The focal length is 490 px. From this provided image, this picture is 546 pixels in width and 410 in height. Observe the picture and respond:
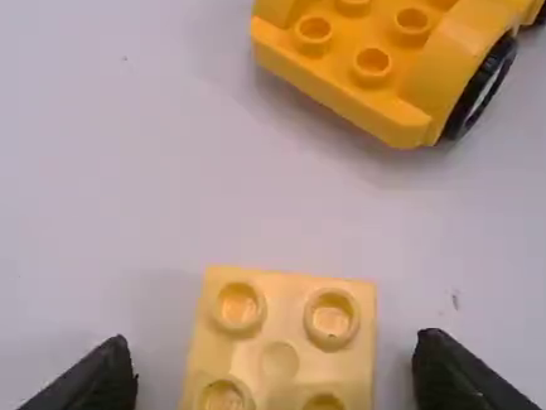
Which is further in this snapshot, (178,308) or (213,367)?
(178,308)

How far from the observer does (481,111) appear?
126 millimetres

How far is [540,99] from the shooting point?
0.130m

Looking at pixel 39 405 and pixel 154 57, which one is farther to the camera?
pixel 154 57

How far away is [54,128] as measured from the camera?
133 mm

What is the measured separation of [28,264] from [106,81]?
0.182 feet

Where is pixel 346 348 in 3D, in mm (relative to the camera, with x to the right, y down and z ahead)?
(13, 25, 86)

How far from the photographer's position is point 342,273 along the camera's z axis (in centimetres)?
11.2

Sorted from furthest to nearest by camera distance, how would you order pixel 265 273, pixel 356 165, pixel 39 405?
pixel 356 165, pixel 265 273, pixel 39 405

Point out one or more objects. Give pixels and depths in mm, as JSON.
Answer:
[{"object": "paler yellow brick", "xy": [276, 361], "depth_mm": 85}]

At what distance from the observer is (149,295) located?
0.369 ft

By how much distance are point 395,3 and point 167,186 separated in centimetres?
7.3

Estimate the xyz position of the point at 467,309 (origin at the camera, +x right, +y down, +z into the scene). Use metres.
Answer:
(0.042, 0.023, 0.107)

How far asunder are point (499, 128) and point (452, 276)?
4.4 centimetres

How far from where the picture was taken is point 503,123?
0.417 ft

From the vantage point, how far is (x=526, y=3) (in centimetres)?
11.8

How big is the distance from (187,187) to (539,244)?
0.084 m

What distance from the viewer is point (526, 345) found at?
0.340ft
